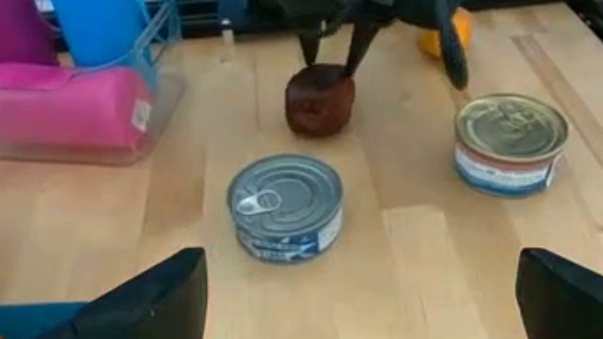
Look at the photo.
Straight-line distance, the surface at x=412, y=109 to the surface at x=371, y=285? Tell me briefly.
Around 8.3 inches.
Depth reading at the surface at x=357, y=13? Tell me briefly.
Roughly 17.2 inches from the viewpoint.
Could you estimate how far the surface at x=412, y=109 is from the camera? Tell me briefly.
The depth is 21.6 inches.
